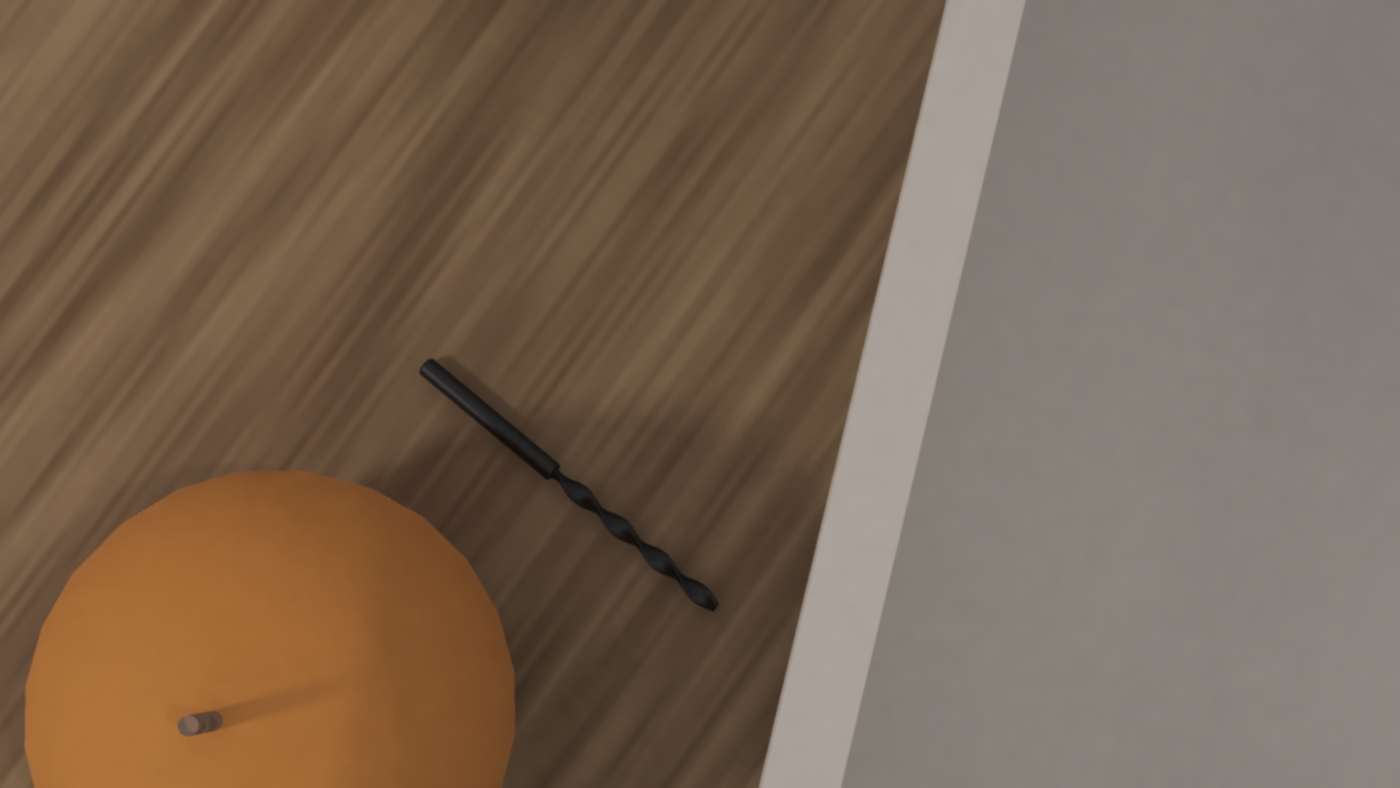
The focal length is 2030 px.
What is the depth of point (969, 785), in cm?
30.1
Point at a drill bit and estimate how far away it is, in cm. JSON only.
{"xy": [566, 483], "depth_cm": 30.9}
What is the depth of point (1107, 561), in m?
0.304
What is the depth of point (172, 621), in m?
0.253
